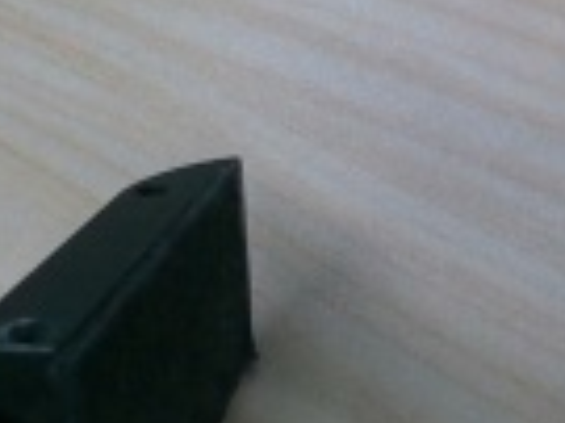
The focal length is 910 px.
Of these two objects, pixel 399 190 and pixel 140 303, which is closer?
pixel 140 303

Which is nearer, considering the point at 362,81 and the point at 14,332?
the point at 14,332

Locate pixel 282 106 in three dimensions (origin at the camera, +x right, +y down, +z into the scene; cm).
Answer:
(0.0, -1.3, 11.8)

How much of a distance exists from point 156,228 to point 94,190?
0.043 m

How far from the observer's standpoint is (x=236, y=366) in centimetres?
10.0

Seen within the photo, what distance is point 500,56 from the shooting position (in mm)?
114

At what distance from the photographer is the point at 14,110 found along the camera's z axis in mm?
125

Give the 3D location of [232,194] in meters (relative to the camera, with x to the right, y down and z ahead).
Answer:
(-0.004, -0.002, 0.086)

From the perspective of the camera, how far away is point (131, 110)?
0.122 metres

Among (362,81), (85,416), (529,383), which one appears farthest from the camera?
(362,81)

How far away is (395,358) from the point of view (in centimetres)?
10.0

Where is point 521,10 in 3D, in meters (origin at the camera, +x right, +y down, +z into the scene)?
(0.031, -0.027, 0.117)

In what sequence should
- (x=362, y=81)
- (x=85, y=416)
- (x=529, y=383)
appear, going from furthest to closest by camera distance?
(x=362, y=81), (x=529, y=383), (x=85, y=416)

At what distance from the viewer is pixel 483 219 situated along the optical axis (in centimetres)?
10.5

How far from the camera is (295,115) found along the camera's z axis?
117mm

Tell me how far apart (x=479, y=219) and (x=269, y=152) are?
0.027m

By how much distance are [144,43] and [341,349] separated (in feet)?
0.166

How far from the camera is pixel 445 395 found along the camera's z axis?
0.097 metres

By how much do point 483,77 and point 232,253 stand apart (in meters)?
0.045

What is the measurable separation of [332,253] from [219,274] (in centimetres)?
2.6

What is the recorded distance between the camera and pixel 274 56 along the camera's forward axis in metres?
0.121

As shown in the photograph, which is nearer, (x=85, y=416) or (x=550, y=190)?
(x=85, y=416)
